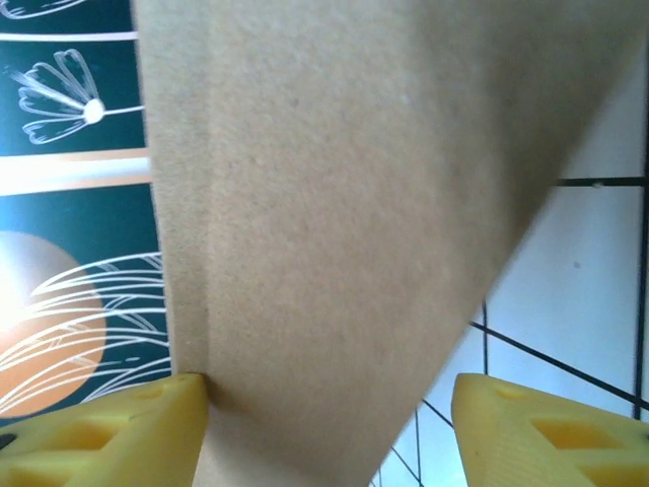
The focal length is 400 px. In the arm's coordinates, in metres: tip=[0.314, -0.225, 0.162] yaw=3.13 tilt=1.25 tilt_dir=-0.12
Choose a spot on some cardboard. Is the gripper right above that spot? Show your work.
Cardboard: pixel (359, 156)
Spot straight below the gripper: (353, 386)
Gap right in the picture ≈ -0.006 m
Gap up in the picture ≈ 0.053 m
Picture right, in the arm's axes = (cos(yaw), sin(yaw)) = (cos(3.13), sin(3.13)) = (-1.000, 0.012)
Picture up, in the arm's axes = (-sin(yaw), cos(yaw)) = (-0.012, -1.000)
Move = gap right · picture right + gap up · picture up = -0.006 · (-1.000, 0.012) + 0.053 · (-0.012, -1.000) = (0.005, -0.053) m
Goal = tip + move = (0.314, -0.225) + (0.005, -0.053) = (0.319, -0.278) m
Distance to move = √(0.005² + (-0.053)²) = 0.053 m
Lined up (within 0.02 m)? 0.053 ≥ 0.02, so no
